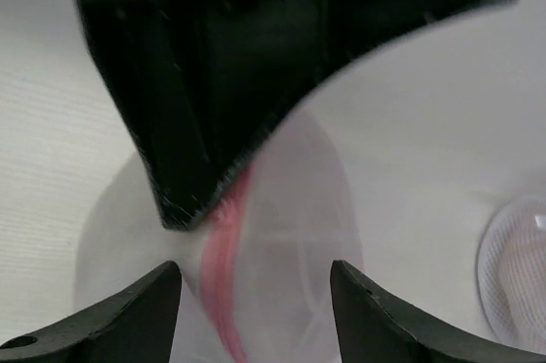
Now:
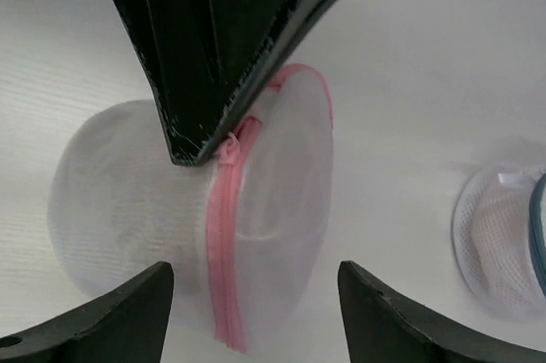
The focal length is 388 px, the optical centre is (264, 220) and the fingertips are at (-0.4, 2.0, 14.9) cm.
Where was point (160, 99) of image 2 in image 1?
[152, 172]
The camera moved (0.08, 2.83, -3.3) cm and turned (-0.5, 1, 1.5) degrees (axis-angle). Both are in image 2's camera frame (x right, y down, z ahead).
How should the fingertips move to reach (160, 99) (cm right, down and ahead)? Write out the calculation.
Match in image 1: (152, 172)
Lens distortion: small
Corrected for the turn = (152, 172) rotated by (0.5, -1, -1.5) degrees = (143, 171)
Parallax in y = 171 - 99 = 72 px
Pixels from centre = 171 - 220 = -49 px
Depth = (focal length × move down - pixels from centre × move ahead) / parallax = (388 × 2.83 - (-49) × (-3.3)) / 72 = (1098.04 - 161.7) / 72 = 936.34 / 72 = 13.0 cm
Right of the camera = (x - centre x) × depth / focal length = (160 - 264) × 13.0 / 388 = -3.5 cm
Down from the camera = (y - centre y) × depth / focal length = (99 - 220) × 13.0 / 388 = -4.1 cm
From the fingertips = (right, down, depth) - fingertips = (-3.5, -4.1, 13.0) - (-0.4, 2.0, 14.9) = (-3.1, -6.1, -1.9) cm
Would closing now pinch that exact spot? no
